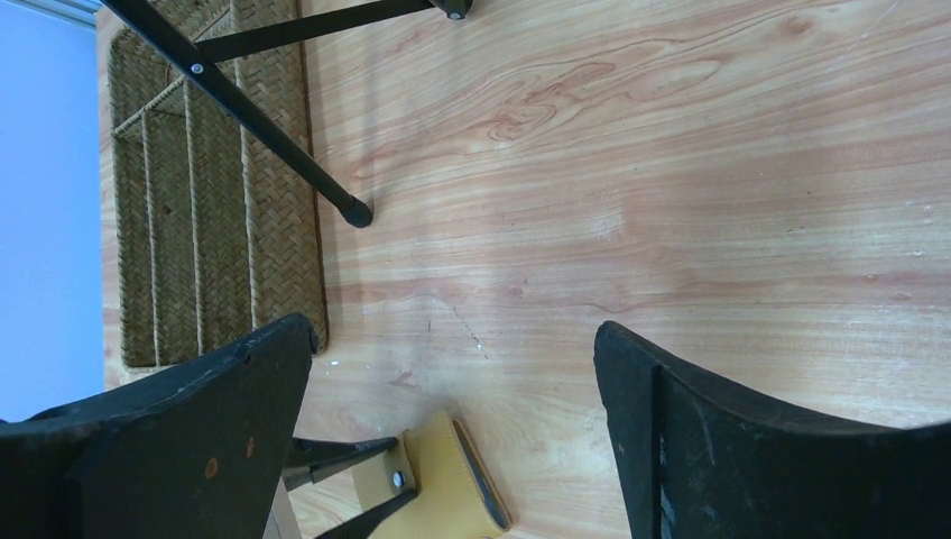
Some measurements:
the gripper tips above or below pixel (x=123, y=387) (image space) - above
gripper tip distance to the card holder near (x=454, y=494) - 7.4 in
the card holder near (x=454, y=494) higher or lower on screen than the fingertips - lower
